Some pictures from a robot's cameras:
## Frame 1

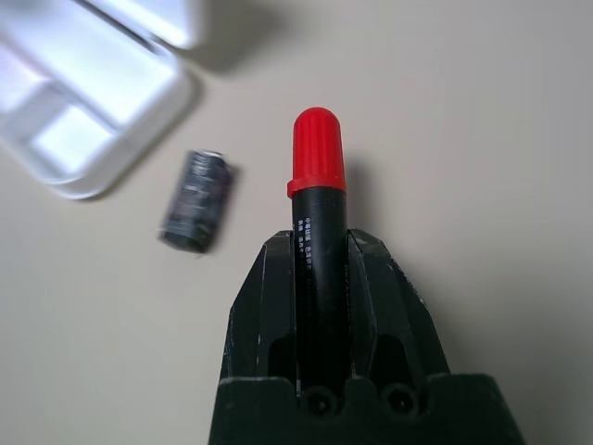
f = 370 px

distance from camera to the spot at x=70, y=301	6.1 in
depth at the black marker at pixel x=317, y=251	4.3 in
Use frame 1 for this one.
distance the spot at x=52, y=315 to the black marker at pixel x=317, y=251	4.8 in
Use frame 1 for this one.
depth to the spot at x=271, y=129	6.8 in
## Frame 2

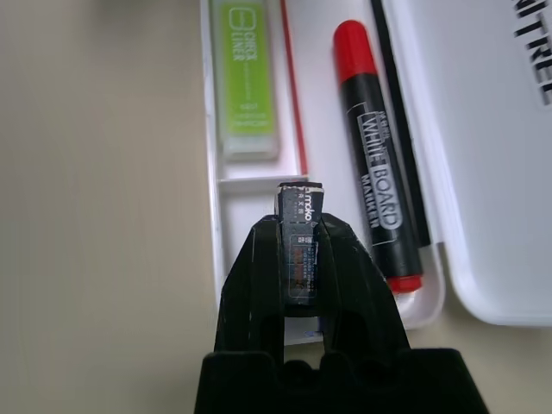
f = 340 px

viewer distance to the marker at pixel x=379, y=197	5.3 in
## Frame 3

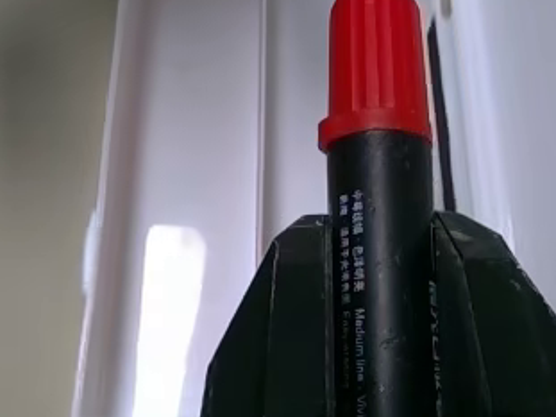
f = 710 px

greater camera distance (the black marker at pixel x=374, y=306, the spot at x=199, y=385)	the spot at x=199, y=385
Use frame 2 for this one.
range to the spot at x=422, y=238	5.4 in
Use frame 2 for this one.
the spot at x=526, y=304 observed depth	4.1 in
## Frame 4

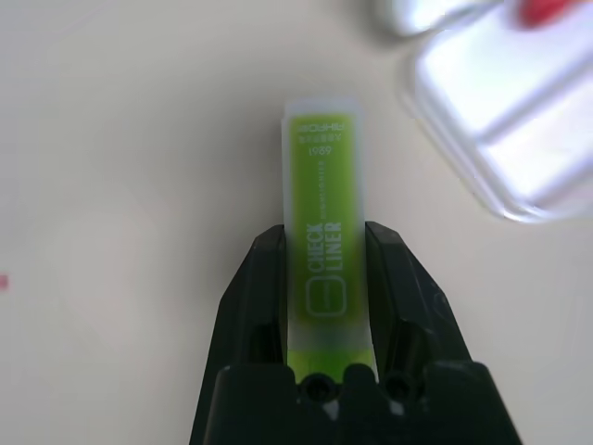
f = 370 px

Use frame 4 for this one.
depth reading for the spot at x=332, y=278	4.2 in
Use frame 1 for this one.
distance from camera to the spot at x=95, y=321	5.9 in
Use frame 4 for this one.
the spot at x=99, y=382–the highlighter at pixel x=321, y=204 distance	5.0 in
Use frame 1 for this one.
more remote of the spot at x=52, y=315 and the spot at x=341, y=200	the spot at x=52, y=315
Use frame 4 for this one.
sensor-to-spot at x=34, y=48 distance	6.5 in
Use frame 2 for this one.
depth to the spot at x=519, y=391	5.6 in
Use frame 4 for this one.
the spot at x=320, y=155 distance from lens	4.4 in
